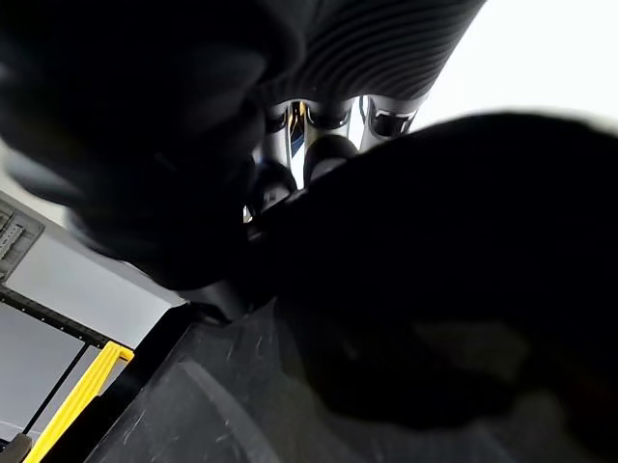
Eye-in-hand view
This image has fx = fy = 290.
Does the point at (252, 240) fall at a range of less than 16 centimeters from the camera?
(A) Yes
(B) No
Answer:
(A)
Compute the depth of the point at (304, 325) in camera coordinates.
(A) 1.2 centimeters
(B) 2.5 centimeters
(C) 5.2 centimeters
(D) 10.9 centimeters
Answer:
(D)
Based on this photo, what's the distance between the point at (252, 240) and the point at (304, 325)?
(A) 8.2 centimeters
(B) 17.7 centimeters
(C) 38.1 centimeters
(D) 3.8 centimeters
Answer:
(D)
